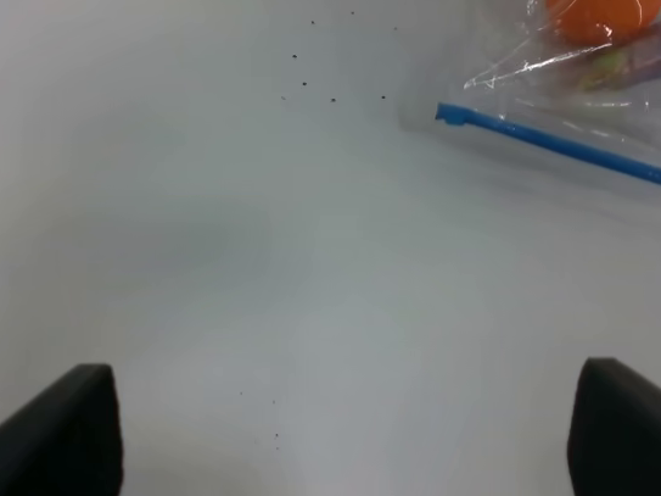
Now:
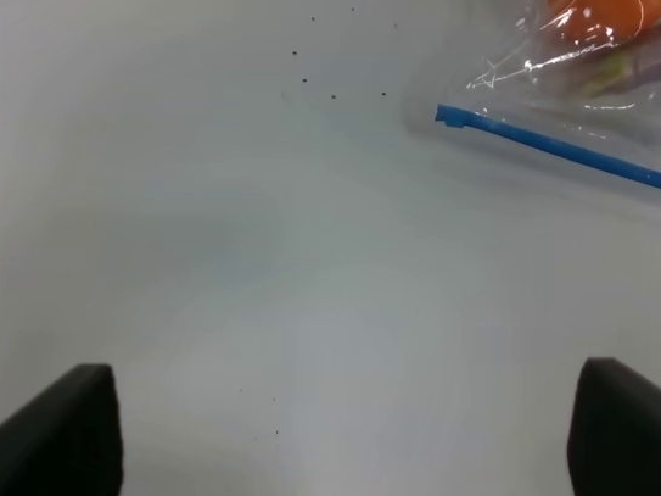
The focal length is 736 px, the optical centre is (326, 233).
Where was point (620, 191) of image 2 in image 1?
[621, 190]
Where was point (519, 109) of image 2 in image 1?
[518, 109]
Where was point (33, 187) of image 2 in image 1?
[33, 191]
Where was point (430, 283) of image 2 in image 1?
[429, 284]
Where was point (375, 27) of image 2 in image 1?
[374, 29]
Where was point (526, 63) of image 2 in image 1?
[525, 63]
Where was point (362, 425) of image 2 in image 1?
[361, 427]
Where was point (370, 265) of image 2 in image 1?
[369, 266]
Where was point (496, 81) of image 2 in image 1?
[496, 80]
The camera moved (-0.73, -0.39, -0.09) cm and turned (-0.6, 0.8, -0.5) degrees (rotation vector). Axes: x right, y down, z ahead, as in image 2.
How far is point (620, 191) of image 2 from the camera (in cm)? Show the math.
Match in image 1: (621, 190)
Lens distortion: small
Corrected for the turn = (621, 190) rotated by (0.6, -0.8, 0.5) degrees = (610, 185)
Parallax in x = 610 − 620 = -10 px
Pixels from centre = 610 − 326 = 284 px
Depth = (focal length × move right − pixels from centre × move ahead) ÷ parallax = (736 × (-0.73) − 284 × (-0.09)) ÷ (-10) = (-537.28 − (-25.56)) ÷ (-10) = -511.72 ÷ (-10) = 51.2 cm
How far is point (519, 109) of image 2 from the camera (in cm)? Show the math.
Match in image 1: (518, 109)
Lens distortion: small
Corrected for the turn = (518, 109) rotated by (0.6, -0.8, 0.5) degrees = (509, 103)
Parallax in x = 509 − 519 = -10 px
Pixels from centre = 509 − 326 = 183 px
Depth = (focal length × move right − pixels from centre × move ahead) ÷ parallax = (736 × (-0.73) − 183 × (-0.09)) ÷ (-10) = (-537.28 − (-16.47)) ÷ (-10) = -520.81 ÷ (-10) = 52.1 cm
